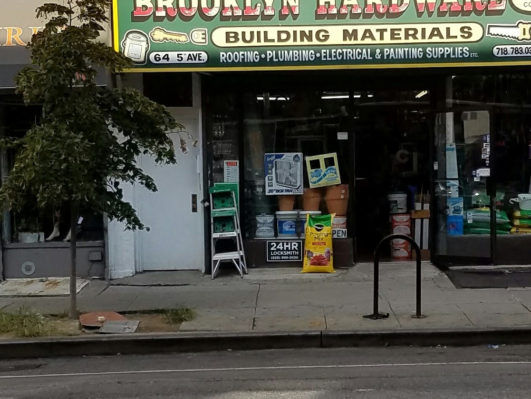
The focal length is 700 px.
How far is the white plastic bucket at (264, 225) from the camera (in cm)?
1066.4
